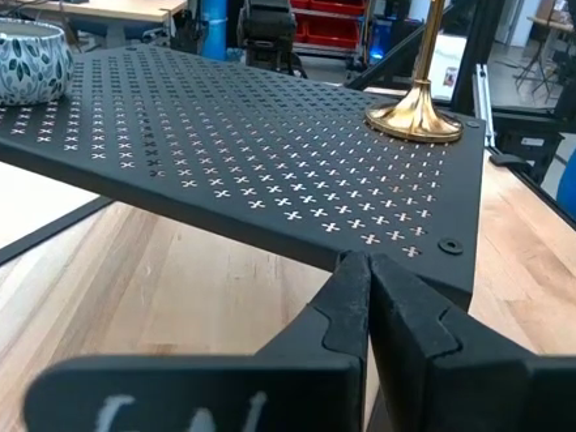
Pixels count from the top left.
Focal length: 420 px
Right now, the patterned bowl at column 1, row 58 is 219mm from the gripper tips.
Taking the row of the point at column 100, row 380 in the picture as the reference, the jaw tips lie above it.
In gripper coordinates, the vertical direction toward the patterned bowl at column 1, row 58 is up.
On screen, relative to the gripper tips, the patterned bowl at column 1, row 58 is higher.
